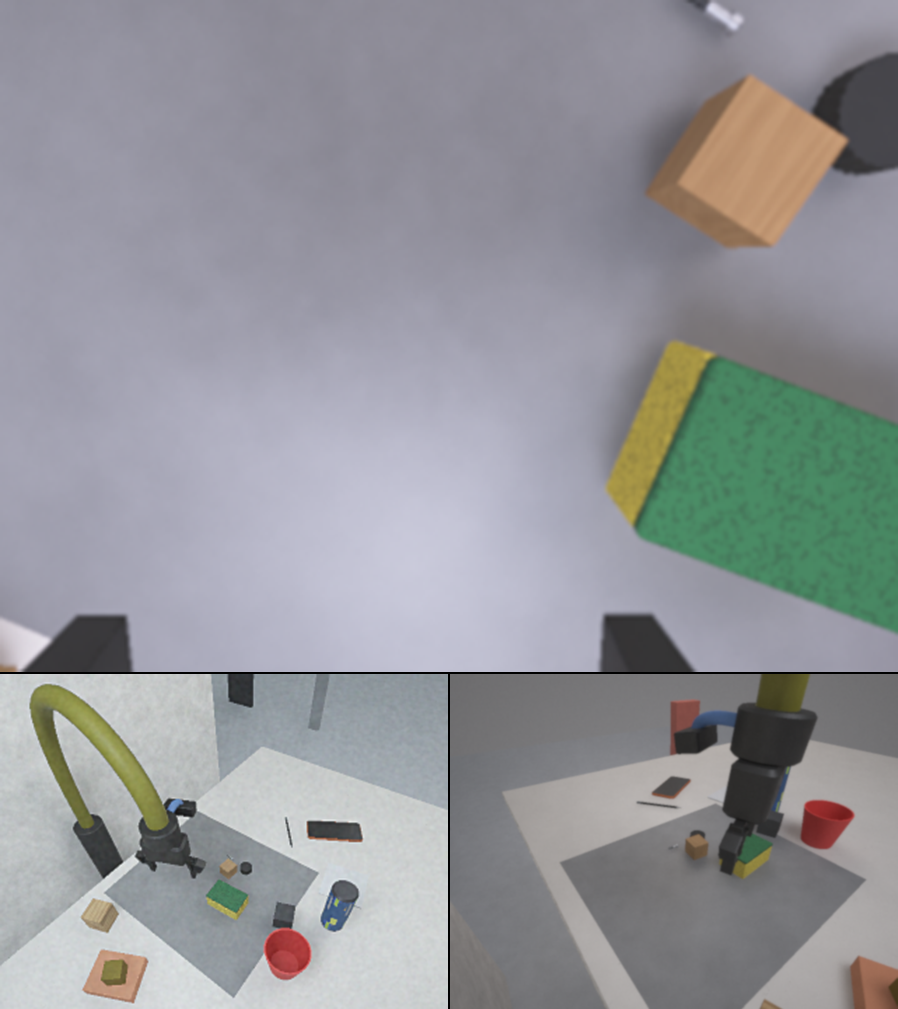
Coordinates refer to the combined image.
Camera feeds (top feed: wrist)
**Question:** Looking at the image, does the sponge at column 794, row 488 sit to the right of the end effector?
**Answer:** Yes

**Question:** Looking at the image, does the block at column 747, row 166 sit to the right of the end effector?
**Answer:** Yes

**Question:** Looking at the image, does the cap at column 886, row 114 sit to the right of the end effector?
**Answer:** Yes

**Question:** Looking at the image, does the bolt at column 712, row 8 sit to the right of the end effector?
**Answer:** Yes

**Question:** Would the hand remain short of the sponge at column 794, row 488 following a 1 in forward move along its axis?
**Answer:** Yes

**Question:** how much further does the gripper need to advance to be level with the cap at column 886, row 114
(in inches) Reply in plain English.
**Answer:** Measured along the approach axis, the fingertips are short of the cap at column 886, row 114 by 3.7 in.

